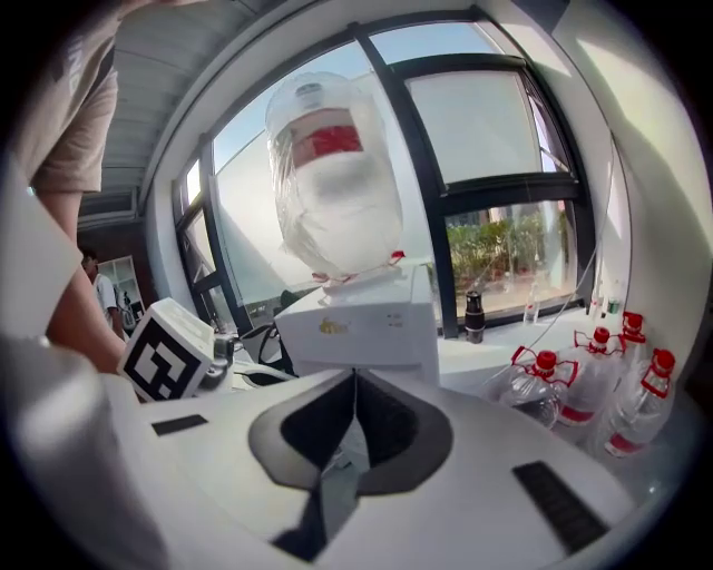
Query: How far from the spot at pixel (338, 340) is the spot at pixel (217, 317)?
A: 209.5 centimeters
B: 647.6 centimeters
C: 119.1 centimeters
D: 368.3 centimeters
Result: A
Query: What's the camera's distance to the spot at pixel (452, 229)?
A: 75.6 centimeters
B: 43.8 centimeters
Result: A
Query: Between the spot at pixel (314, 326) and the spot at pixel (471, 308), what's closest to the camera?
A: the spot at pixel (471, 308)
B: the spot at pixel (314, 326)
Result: B
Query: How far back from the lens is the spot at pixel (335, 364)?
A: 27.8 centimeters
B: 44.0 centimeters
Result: A
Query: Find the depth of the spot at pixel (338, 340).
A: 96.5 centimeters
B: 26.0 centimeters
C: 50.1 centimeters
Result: B
